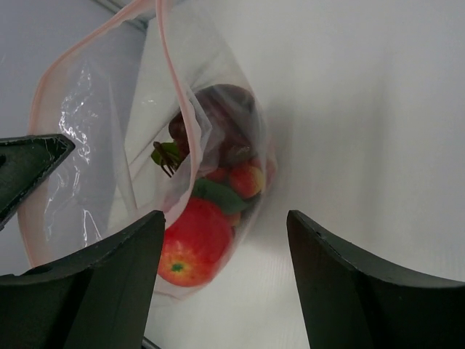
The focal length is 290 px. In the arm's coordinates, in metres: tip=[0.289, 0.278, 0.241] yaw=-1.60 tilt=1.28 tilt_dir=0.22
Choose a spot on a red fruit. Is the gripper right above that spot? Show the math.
Red fruit: pixel (197, 240)
Spot straight below the gripper: (358, 244)
Offset right in the picture ≈ -0.085 m
Offset up in the picture ≈ -0.002 m
Picture right, in the arm's axes = (cos(yaw), sin(yaw)) = (cos(-1.60), sin(-1.60)) = (-0.029, -1.000)
Picture up, in the arm's axes = (-sin(yaw), cos(yaw)) = (1.000, -0.029)
Move = offset right × picture right + offset up × picture up = -0.085 × (-0.029, -1.000) + (-0.002) × (1.000, -0.029) = (0.000, 0.085) m
Target = tip + move = (0.289, 0.278) + (0.000, 0.085) = (0.289, 0.363) m
Length of the move = √(0.000² + 0.085²) = 0.085 m
Lined up (within 0.02 m)? 0.085 ≥ 0.02, so no
